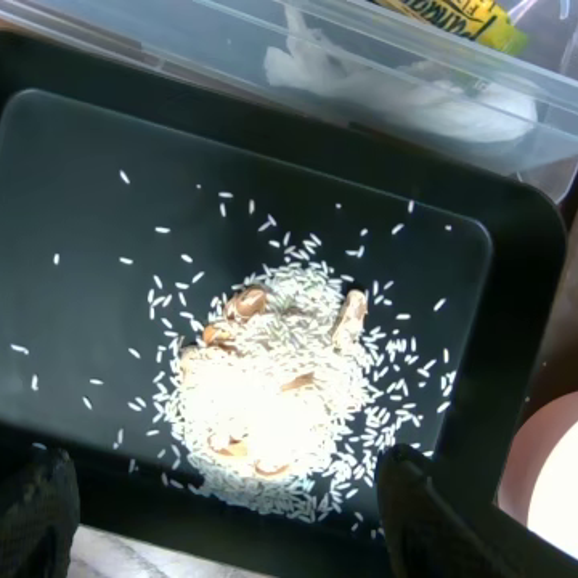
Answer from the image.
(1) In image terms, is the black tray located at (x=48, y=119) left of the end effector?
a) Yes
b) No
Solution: a
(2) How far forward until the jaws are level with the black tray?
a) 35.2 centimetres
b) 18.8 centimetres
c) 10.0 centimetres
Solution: b
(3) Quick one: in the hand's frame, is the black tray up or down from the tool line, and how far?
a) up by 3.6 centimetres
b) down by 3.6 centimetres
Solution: a
